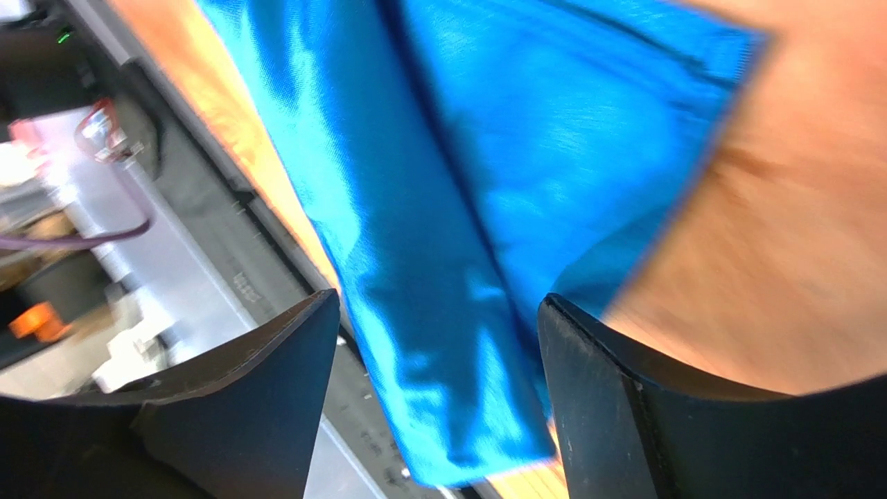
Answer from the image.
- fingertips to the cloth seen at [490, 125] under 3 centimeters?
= No.
